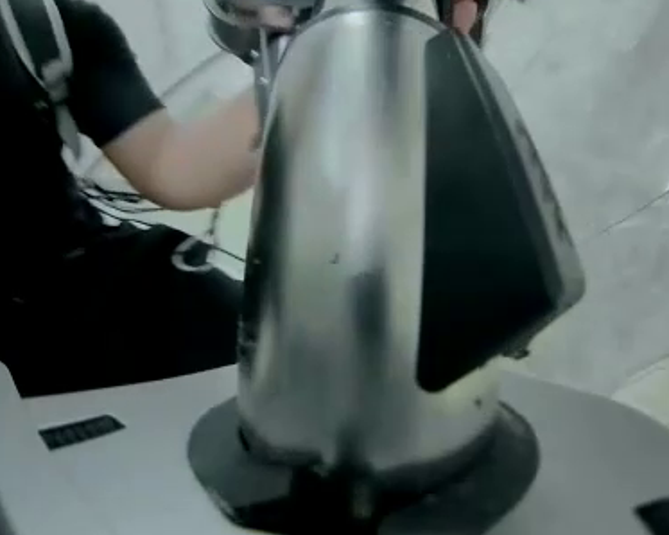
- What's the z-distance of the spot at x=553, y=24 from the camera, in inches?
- 24.7 inches.
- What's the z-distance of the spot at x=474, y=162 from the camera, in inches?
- 3.8 inches.
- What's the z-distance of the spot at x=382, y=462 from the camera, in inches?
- 4.4 inches.
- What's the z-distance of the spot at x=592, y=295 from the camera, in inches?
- 15.2 inches.
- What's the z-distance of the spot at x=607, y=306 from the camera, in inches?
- 13.8 inches.
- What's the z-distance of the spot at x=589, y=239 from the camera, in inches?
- 16.5 inches.
